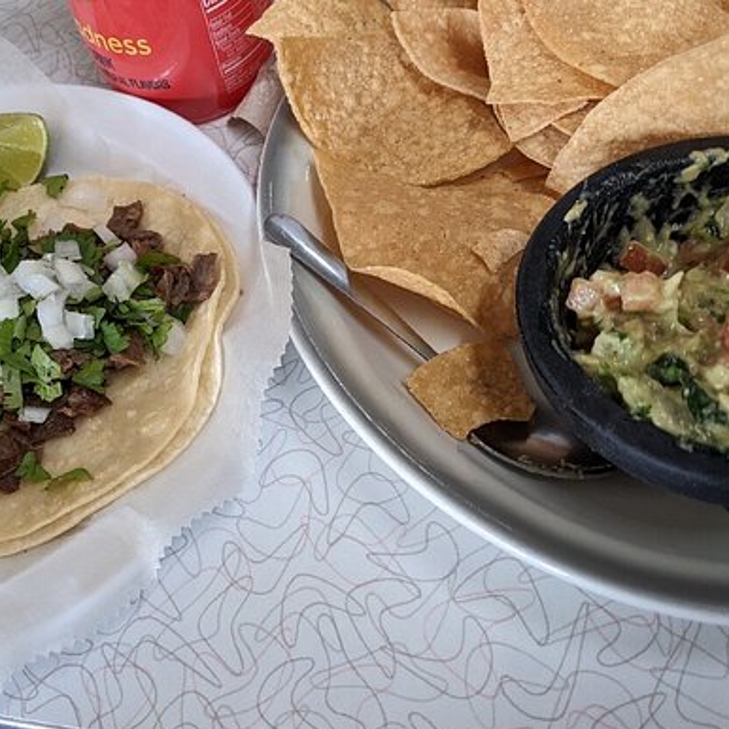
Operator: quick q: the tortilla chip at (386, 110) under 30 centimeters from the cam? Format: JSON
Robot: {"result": false}
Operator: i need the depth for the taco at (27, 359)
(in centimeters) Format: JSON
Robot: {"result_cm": 50.0}
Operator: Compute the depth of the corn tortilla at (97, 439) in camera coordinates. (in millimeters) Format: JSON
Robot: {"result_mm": 490}
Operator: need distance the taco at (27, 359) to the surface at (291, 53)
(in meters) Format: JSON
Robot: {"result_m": 0.133}
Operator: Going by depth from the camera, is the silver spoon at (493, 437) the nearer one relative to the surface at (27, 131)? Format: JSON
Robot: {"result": true}
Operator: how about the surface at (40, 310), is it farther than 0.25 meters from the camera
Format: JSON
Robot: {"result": true}
